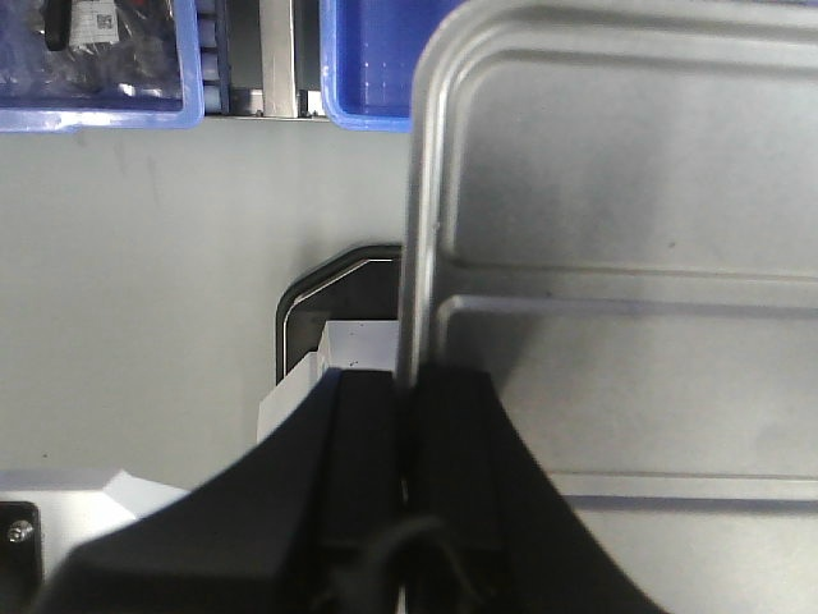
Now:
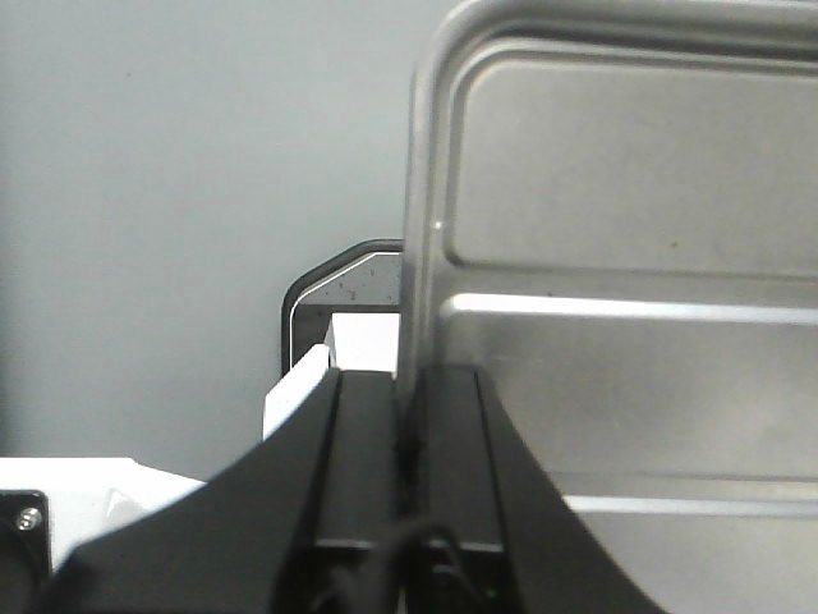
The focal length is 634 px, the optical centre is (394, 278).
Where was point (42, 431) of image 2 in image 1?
[34, 441]
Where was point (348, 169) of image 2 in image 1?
[339, 178]
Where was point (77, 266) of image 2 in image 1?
[70, 275]
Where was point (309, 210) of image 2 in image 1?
[301, 218]
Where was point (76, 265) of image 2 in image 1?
[69, 274]
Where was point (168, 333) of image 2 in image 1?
[161, 340]
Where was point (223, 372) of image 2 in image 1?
[215, 380]
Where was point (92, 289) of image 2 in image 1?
[86, 298]
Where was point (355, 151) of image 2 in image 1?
[346, 160]
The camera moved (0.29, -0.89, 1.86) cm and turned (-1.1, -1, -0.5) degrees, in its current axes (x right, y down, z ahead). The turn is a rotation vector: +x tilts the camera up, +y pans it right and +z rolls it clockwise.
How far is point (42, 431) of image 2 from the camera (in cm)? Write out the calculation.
Same point in image 1: (34, 441)
Lens distortion: small
With the camera's turn undone = (34, 441) rotated by (1.1, 1, 0.5) degrees = (49, 424)
Disparity in x = 49 - 42 = 7 px, too small to triangulate
Depth ≈ 113.3 cm
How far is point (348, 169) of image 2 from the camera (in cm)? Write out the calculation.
Same point in image 1: (339, 178)
Lens distortion: small
With the camera's turn undone = (339, 178) rotated by (1.1, 1, 0.5) degrees = (351, 165)
Disparity in y = 165 - 169 = -4 px, too small to triangulate
Depth ≈ 94.8 cm
